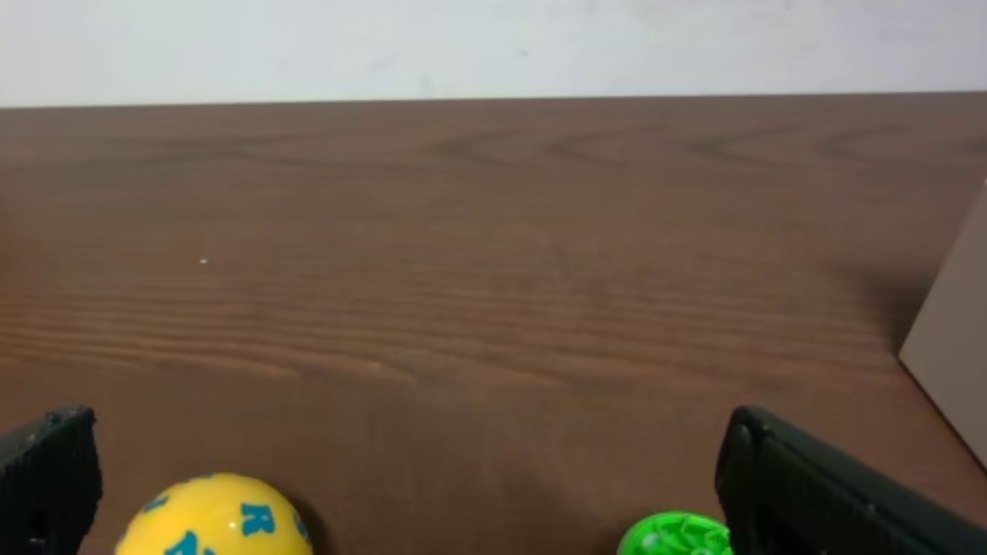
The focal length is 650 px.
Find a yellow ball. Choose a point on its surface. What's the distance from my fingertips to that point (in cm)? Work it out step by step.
Where the fingertips would meet: pixel (391, 442), depth ~ 9.5 cm
Yellow ball: pixel (219, 523), depth ~ 19.8 cm
Forward = object depth - fingertip depth = 19.8 - 9.5 = 10.3 cm
Right of the fingertips ~ -5.4 cm
Down from the fingertips ~ 6.2 cm
Distance = sqrt(forward**2 + right**2 + down**2) = sqrt(10.3**2 + (-5.4)**2 + 6.2**2) = 13.2 cm
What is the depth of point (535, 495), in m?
0.268
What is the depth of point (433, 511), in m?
0.265
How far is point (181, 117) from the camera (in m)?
0.617
